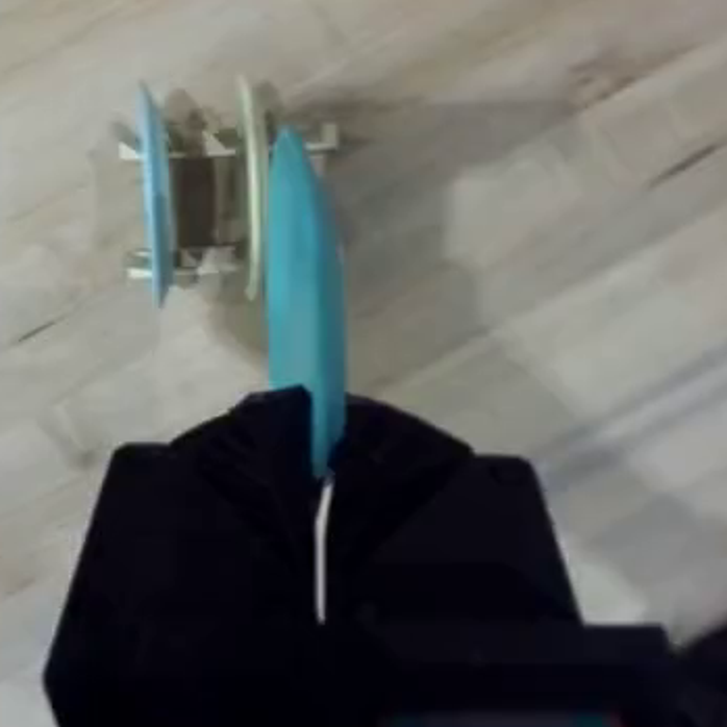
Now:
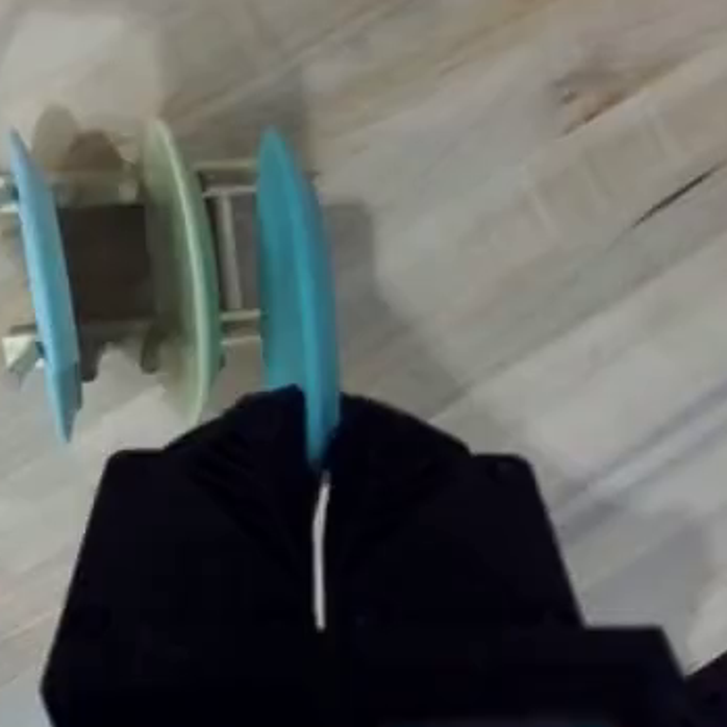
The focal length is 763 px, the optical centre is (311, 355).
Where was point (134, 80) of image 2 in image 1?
[235, 68]
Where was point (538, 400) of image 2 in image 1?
[564, 338]
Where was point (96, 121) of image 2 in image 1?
[208, 100]
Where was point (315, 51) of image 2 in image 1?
[372, 45]
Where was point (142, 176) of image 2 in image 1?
[236, 133]
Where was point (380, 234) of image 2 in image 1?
[423, 188]
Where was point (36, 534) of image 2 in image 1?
[142, 418]
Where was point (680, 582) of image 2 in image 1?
[712, 525]
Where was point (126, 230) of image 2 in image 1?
[225, 176]
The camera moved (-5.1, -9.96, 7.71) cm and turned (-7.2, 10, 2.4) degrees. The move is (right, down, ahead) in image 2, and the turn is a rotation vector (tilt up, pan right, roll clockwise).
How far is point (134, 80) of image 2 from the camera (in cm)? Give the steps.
In image 1: (235, 68)
Lens distortion: small
Without the rotation = (235, 68) rotated by (7.2, -10, -2.4) degrees = (72, -54)
Parallax in y = -54 − 80 = -134 px
Pixels from centre = -54 − 355 = -409 px
Depth = (focal length × move down − pixels from centre × move ahead) ÷ parallax = (763 × (-9.96) − (-409) × 7.71) ÷ (-134) = (-7599.48 − (-3153.39)) ÷ (-134) = -4446.09 ÷ (-134) = 33.2 cm
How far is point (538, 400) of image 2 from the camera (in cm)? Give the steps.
In image 1: (564, 338)
Lens distortion: small
Without the rotation = (564, 338) rotated by (7.2, -10, -2.4) degrees = (422, 236)
Parallax in y = 236 − 400 = -164 px
Pixels from centre = 236 − 355 = -119 px
Depth = (focal length × move down − pixels from centre × move ahead) ÷ parallax = (763 × (-9.96) − (-119) × 7.71) ÷ (-164) = (-7599.48 − (-917.49)) ÷ (-164) = -6681.99 ÷ (-164) = 40.7 cm
